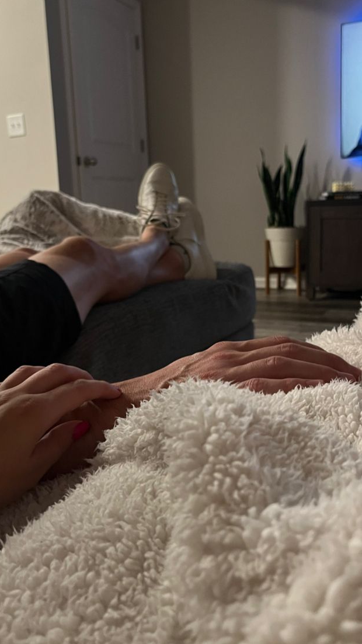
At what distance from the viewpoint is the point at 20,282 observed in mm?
1008

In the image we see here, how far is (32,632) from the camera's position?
0.29 meters

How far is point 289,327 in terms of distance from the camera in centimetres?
296

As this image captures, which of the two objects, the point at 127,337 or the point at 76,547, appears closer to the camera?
the point at 76,547

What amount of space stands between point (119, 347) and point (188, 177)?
3.41 metres

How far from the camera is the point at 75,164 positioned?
358cm

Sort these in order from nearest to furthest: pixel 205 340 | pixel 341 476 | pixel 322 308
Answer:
pixel 341 476 → pixel 205 340 → pixel 322 308

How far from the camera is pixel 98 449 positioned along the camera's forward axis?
466 millimetres

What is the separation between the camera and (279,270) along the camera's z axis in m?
4.02

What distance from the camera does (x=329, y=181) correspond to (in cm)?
400

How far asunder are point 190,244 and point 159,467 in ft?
5.06

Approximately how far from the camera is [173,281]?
68.6 inches

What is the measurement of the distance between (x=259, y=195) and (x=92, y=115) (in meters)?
1.36

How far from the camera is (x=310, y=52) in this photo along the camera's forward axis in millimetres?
3853

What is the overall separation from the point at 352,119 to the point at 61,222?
2.82 metres

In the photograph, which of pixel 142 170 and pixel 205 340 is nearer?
pixel 205 340

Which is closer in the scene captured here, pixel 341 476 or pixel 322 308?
pixel 341 476

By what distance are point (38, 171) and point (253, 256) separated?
5.78ft

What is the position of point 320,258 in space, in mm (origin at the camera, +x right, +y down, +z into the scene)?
(954, -430, 3720)

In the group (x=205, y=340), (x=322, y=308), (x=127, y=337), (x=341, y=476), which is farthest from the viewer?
(x=322, y=308)

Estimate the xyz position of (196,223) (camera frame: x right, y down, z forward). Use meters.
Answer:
(0.06, -0.37, 2.07)

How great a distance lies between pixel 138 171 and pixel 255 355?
13.2ft

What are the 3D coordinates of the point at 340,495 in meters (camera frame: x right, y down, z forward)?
(0.08, 0.09, 0.28)
